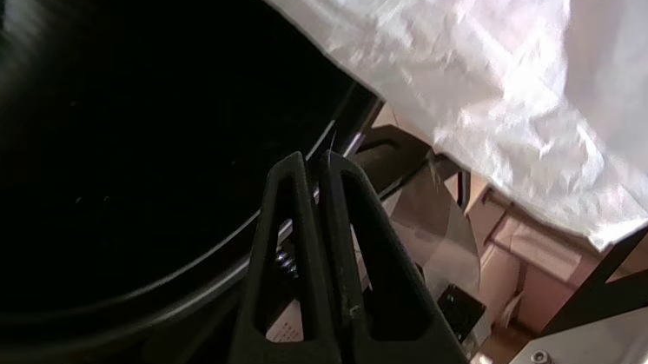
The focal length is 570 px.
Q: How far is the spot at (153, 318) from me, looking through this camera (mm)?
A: 207 mm.
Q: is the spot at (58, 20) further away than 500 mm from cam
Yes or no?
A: No.
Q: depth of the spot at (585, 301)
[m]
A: 0.356 m.
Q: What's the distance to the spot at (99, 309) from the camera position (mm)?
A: 196 mm.
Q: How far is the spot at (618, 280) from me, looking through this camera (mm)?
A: 356 mm.
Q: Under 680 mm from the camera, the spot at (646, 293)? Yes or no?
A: Yes.
